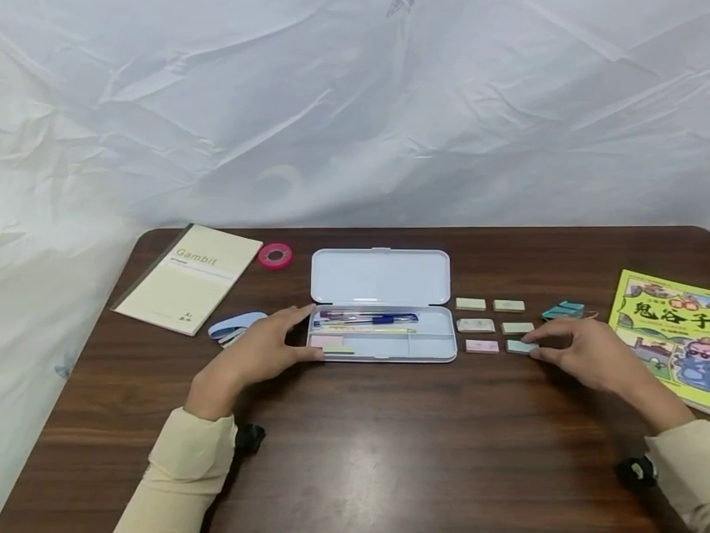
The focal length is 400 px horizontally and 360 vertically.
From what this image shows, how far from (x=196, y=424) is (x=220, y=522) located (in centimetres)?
13.5

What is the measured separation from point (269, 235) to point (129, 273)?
0.233 m

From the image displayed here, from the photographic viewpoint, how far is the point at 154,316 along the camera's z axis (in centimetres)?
58.7

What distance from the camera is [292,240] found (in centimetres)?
70.1

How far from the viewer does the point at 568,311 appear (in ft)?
1.840

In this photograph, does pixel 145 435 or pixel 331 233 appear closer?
pixel 145 435

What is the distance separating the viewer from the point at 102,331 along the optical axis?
579mm

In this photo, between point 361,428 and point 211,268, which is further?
point 211,268

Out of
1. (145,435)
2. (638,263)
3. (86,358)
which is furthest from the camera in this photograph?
(638,263)

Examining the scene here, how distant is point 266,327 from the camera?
46.8cm

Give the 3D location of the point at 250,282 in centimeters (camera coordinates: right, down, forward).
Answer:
(-16.4, 2.8, 62.6)

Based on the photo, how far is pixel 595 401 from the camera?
47.8cm

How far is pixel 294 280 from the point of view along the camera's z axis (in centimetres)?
61.8

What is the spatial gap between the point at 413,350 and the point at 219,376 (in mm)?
249

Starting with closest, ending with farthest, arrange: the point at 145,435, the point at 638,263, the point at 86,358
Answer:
the point at 145,435, the point at 86,358, the point at 638,263

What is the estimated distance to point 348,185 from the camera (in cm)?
62.4

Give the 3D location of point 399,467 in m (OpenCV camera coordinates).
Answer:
(0.050, 0.251, 0.443)

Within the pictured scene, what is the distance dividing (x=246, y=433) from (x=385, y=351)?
201mm

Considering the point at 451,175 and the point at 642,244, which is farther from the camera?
the point at 642,244

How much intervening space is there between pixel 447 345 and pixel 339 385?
0.155 meters

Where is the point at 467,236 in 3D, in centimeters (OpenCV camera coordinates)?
(19.7, -5.9, 70.1)

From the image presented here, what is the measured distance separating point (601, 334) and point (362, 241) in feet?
1.269

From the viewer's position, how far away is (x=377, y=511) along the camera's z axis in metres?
0.418
